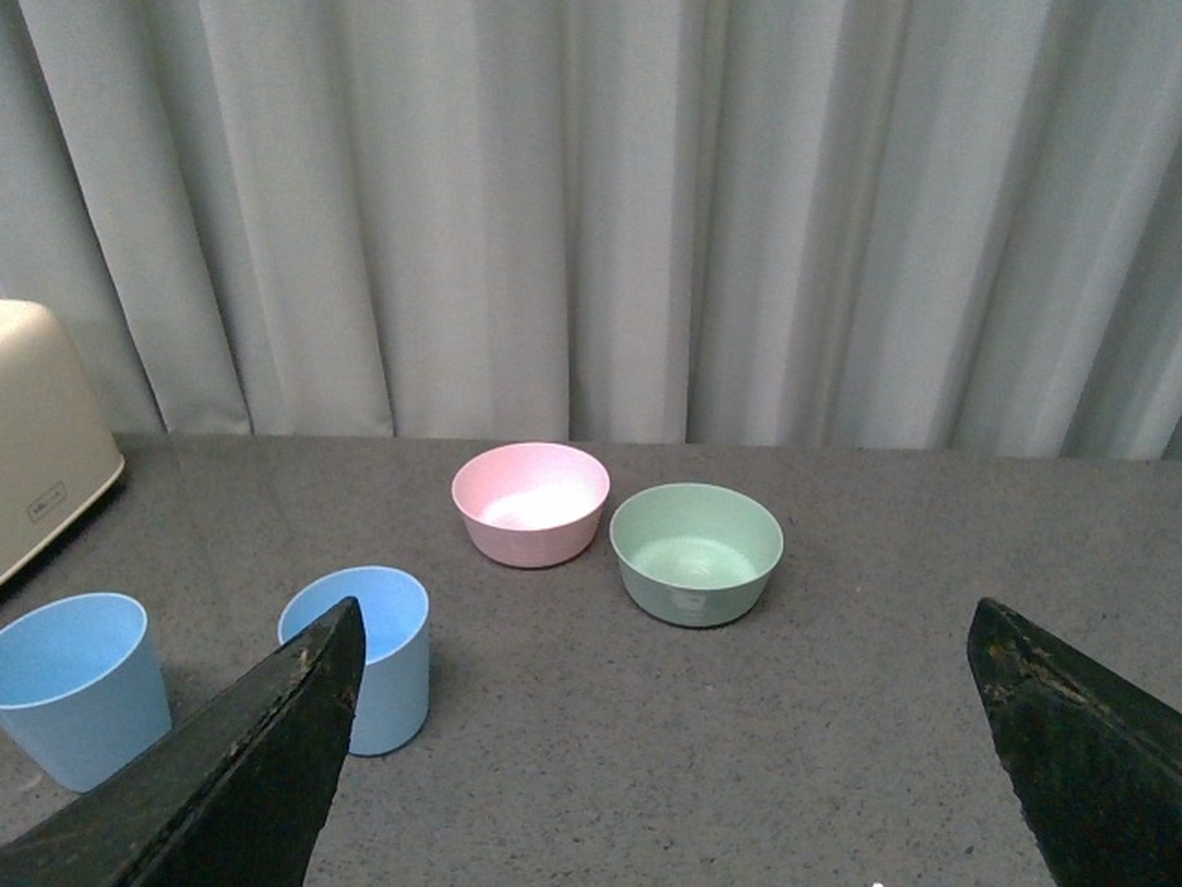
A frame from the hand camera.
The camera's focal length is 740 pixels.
Estimate the green bowl's real width, not how big it looks in the image. Answer in inches. Number only.

4.5

Tell me the distance from the viewpoint to the green bowl. Answer in inches. Number only.

22.2

